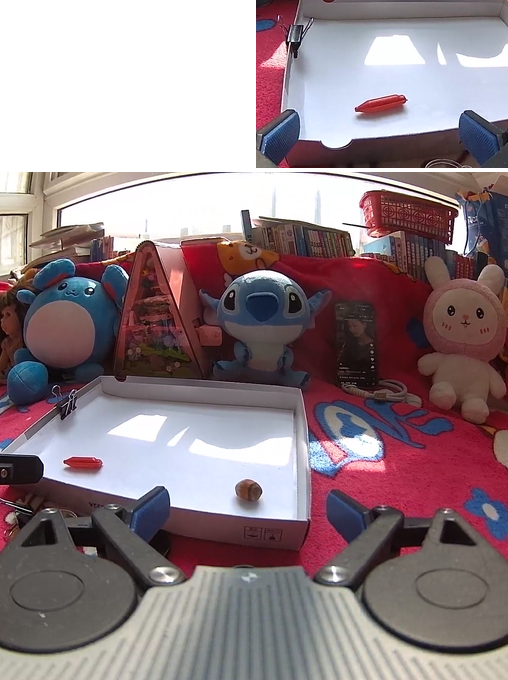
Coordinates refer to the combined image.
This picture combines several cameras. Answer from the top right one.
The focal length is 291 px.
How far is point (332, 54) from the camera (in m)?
0.311
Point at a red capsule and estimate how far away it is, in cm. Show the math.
Position in the image: (381, 104)
Opposite edges: (355, 110), (406, 99)
Size in the image = √((406 - 355)² + (110 - 99)²) = 52 px
Actual size ≈ 4.7 cm
Distance = focal length · actual size / size in the image = 291 · 4.7 / 52 = 26.3 cm
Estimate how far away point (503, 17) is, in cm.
41.4
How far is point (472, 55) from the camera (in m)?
0.333
